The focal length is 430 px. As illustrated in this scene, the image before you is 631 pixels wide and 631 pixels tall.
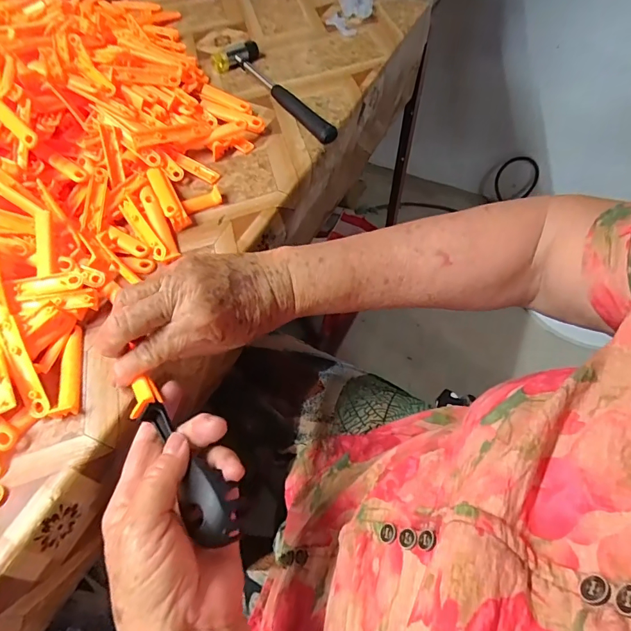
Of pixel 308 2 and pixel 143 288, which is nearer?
pixel 143 288

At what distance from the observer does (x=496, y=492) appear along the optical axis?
0.636ft

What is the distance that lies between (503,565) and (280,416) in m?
0.311

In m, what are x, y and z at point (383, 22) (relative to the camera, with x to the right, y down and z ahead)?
(0.103, -0.440, 0.643)

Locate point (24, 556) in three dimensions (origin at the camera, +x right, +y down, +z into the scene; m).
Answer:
(-0.176, 0.146, 0.259)

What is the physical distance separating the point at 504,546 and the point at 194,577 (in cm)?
15.7

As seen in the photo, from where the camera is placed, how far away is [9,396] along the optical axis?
28.7 cm

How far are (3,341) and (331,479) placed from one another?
0.288 meters

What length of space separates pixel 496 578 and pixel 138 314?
23.1 centimetres

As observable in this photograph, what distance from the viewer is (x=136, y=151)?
41.8 centimetres

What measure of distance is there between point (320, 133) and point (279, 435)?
0.328 m

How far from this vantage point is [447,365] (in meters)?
1.149

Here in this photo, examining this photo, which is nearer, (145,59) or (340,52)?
(145,59)

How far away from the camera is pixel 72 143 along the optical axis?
41.6 centimetres

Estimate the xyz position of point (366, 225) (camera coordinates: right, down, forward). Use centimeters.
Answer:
(13.8, -24.5, 116.1)

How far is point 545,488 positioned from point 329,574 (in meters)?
0.175

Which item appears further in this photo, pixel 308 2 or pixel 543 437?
pixel 308 2

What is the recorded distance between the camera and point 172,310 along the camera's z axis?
27.2 centimetres

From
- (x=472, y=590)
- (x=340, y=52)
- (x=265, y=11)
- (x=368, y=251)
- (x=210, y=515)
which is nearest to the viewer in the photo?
(x=472, y=590)

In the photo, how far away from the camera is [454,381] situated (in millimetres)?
1168

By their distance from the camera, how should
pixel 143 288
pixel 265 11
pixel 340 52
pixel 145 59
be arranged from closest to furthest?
1. pixel 143 288
2. pixel 145 59
3. pixel 340 52
4. pixel 265 11

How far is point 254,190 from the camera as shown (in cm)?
42.2

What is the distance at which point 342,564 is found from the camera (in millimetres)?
267
